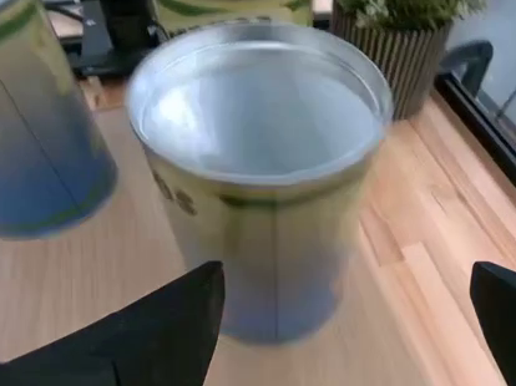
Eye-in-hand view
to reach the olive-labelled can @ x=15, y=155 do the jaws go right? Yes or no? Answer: no
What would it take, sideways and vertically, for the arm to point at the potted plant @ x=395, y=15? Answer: 6.4 centimetres right, 9.2 centimetres up
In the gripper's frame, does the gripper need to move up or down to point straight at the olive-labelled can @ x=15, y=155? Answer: up
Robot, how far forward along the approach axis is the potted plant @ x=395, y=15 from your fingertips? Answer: roughly 32.1 centimetres
